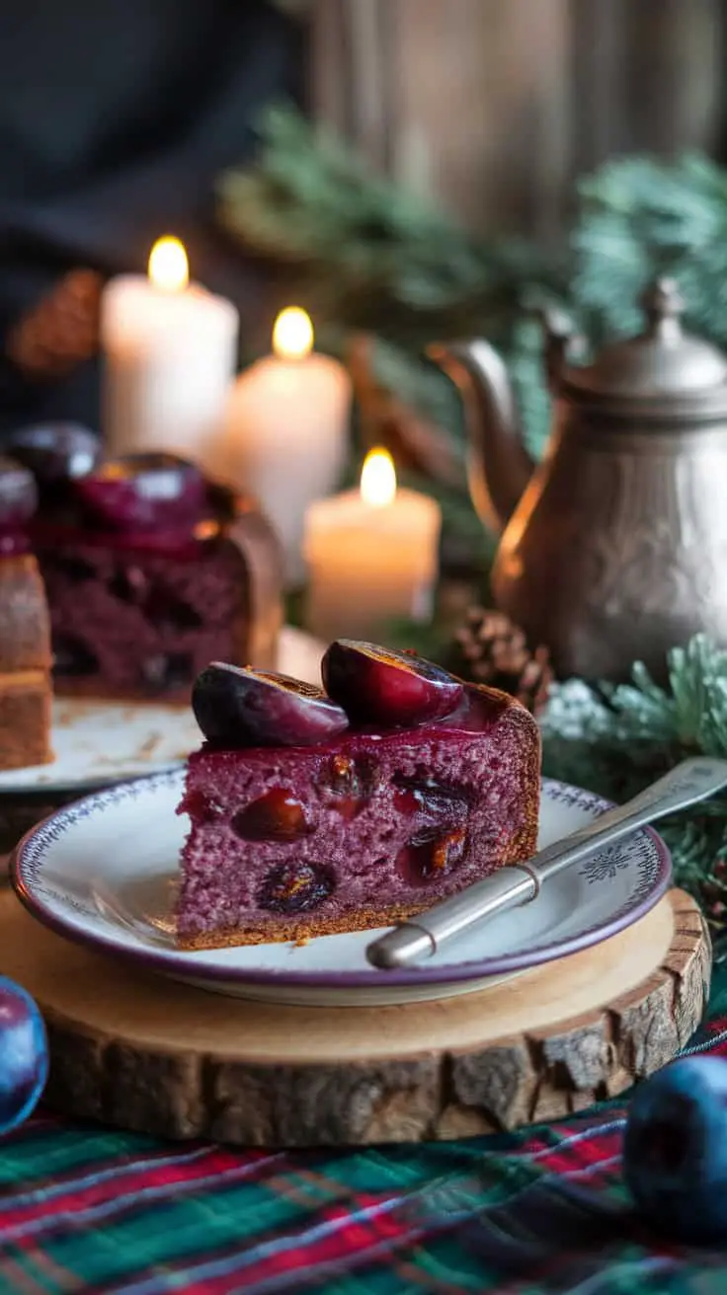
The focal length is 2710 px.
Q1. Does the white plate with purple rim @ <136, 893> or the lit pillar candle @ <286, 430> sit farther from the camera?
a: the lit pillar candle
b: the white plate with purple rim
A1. a: the lit pillar candle

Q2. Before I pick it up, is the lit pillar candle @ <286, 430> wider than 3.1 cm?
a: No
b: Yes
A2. b: Yes

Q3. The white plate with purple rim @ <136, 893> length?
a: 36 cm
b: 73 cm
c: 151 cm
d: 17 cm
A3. d: 17 cm

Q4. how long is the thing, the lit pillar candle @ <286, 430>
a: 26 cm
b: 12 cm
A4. b: 12 cm

